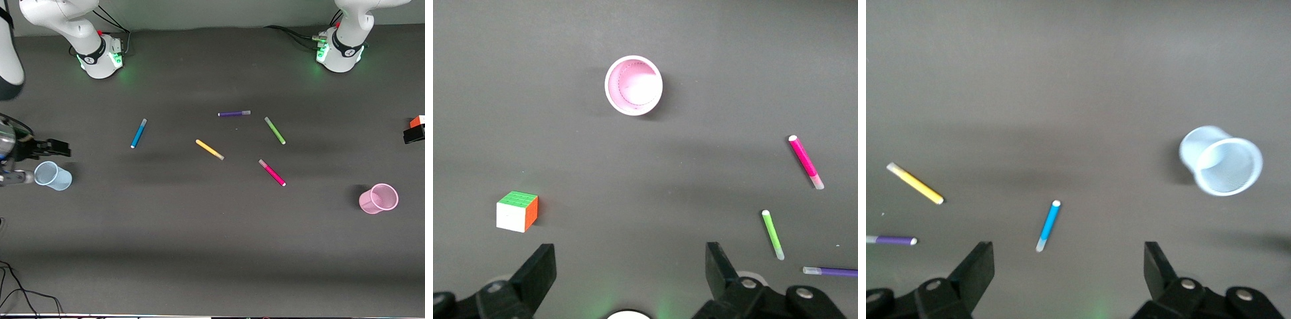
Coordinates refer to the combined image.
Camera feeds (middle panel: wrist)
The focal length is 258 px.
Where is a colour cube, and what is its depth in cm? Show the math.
Location: (518, 210)
Edge pixels: (496, 208), (538, 215)
Apparent size = sqrt((538 - 496)^2 + (215 - 208)^2) = 43 px
True size: about 8.8 cm
Distance = focal length * true size / apparent size = 258 * 8.8 / 43 = 52.8 cm
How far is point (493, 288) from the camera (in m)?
0.104
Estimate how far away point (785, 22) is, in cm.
44.2
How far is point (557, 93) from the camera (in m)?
0.504
